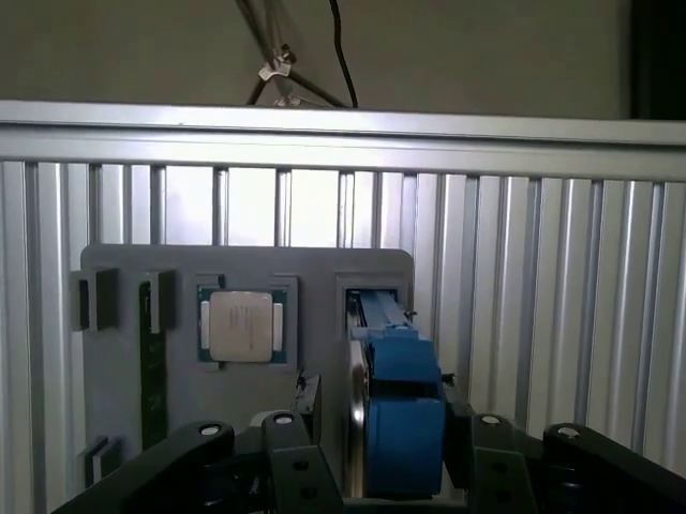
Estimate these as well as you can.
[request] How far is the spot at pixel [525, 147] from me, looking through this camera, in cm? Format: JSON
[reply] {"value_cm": 27.1}
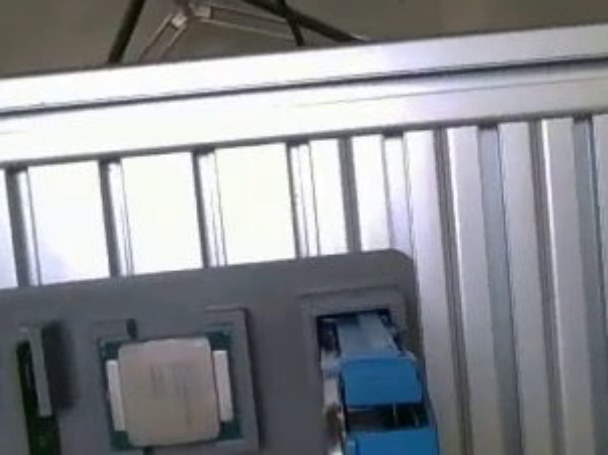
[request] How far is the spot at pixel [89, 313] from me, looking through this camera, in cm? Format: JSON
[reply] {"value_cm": 32.2}
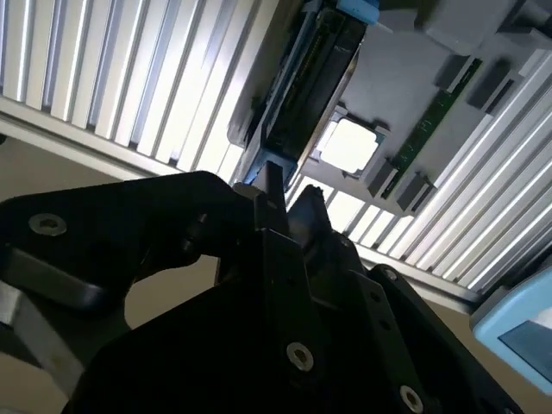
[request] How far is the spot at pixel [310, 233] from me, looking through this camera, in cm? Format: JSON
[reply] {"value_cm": 13.0}
